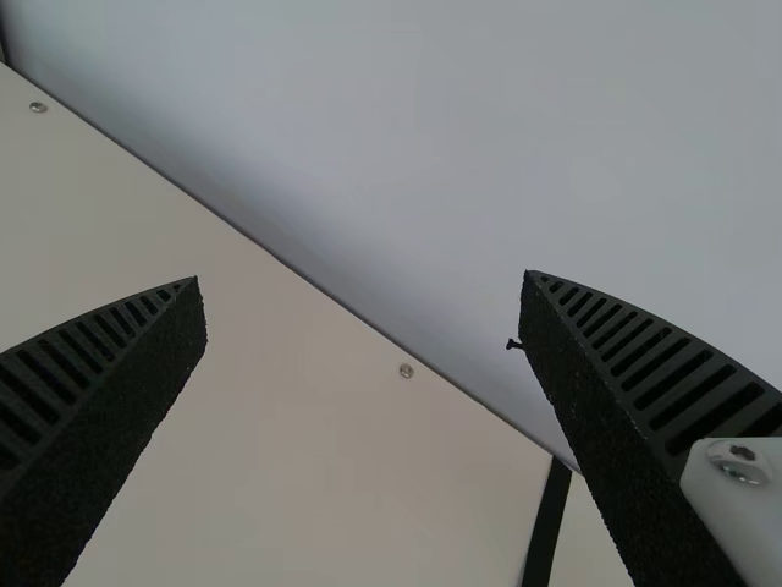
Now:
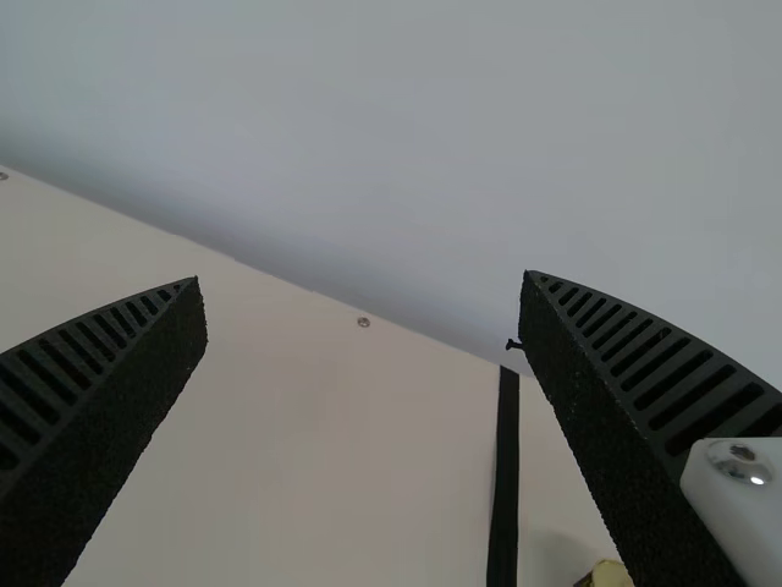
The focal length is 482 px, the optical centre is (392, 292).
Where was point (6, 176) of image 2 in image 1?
[45, 108]
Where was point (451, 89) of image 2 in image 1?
[593, 130]
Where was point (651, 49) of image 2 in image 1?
out of view
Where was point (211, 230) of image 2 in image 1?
[260, 211]
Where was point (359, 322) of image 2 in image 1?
[401, 370]
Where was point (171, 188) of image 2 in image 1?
[223, 155]
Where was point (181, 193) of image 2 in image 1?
[233, 163]
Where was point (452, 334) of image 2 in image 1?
[507, 393]
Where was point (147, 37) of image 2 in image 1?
out of view
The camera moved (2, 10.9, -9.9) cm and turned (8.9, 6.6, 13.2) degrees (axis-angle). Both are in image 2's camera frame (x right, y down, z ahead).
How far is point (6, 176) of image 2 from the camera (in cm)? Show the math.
Same point in image 1: (45, 108)
Lens distortion: small
With the camera's turn undone = (45, 108) rotated by (-8.9, -6.6, -13.2) degrees = (-60, 269)
Disparity in y = 269 - 176 = 93 px
Pixels from centre = 269 - 292 = -23 px
Depth = (focal length · move down - pixels from centre · move ahead) / disparity = (482 · 10.9 - (-23) · (-9.9)) / 93 = (5253.8 - 227.7) / 93 = 5026.1 / 93 = 54.0 cm
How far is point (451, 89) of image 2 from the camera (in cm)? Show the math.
Same point in image 1: (593, 130)
Lens distortion: small
With the camera's turn undone = (593, 130) rotated by (-8.9, -6.6, -13.2) degrees = (494, 182)
Disparity in y = 182 - 89 = 93 px
Pixels from centre = 182 - 292 = -110 px
Depth = (focal length · move down - pixels from centre · move ahead) / disparity = (482 · 10.9 - (-110) · (-9.9)) / 93 = (5253.8 - 1089) / 93 = 4164.8 / 93 = 44.8 cm
